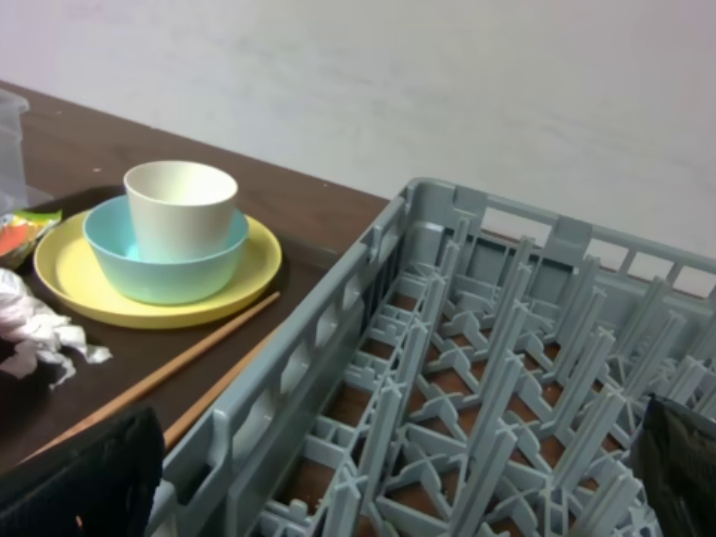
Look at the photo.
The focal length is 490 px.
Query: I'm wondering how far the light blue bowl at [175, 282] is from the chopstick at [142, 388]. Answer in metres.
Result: ~0.084 m
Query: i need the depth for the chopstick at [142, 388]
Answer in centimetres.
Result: I'd say 29.3 cm.
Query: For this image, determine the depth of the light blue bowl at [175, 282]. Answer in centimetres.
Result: Its depth is about 34.8 cm.
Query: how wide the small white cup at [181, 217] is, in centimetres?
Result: Approximately 6.7 cm.
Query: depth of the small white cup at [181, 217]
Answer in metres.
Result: It's roughly 0.330 m from the lens.
